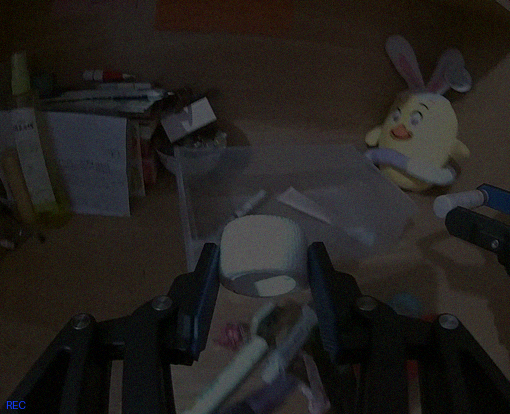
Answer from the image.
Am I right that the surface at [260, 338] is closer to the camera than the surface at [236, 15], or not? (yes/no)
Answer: Yes.
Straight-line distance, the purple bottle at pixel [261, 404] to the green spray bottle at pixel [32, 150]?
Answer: 0.323 metres.
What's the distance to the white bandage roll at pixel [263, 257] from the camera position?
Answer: 0.105 metres.
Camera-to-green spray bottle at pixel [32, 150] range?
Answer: 0.229 metres.
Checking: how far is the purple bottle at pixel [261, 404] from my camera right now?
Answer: 0.163 metres.
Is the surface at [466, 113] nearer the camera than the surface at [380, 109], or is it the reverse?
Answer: The surface at [466, 113].
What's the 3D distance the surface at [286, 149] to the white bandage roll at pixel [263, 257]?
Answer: 0.281 metres.
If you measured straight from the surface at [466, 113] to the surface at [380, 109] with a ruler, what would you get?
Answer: 0.174 metres.
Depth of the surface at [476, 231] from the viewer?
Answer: 0.124 metres.
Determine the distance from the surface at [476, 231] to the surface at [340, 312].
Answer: 0.114 metres.
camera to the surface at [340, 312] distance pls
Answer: 0.078 metres.
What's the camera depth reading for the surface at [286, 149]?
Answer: 0.366 metres.
